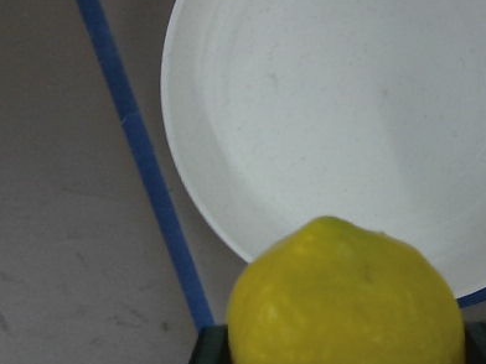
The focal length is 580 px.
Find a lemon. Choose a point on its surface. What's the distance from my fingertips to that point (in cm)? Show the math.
Where the fingertips would meet: at (343, 353), depth ≈ 16.0 cm
Lemon: at (349, 348), depth ≈ 12.7 cm
Ahead = object depth − fingertip depth = 12.7 − 16.0 = -3.3 cm
Right of the fingertips ≈ -0.1 cm
Down from the fingertips ≈ -1.3 cm
Straight-line distance = √(ahead² + right² + down²) = √((-3.3)² + (-0.1)² + (-1.3)²) = 3.5 cm
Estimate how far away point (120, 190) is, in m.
0.276
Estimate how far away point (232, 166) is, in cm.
26.9
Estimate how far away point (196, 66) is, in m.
0.256
